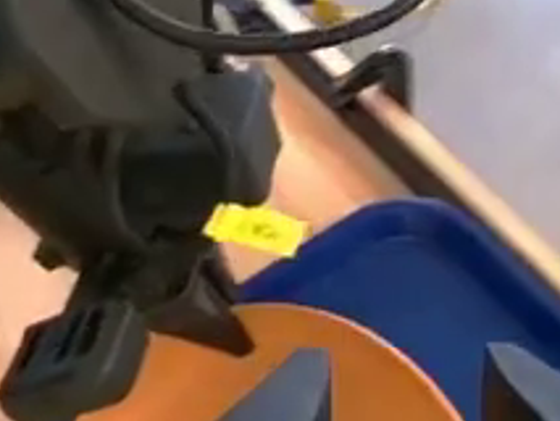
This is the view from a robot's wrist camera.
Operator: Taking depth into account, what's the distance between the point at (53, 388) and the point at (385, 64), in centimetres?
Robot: My estimate is 44.6 centimetres.
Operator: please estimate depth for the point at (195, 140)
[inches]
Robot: Estimated at 12.2 inches.
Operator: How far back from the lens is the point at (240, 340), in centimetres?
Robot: Roughly 40.2 centimetres.
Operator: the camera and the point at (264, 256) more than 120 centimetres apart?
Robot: no
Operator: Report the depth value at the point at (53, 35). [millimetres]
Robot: Approximately 249 millimetres.
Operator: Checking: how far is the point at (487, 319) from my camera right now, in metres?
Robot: Around 0.572 metres.
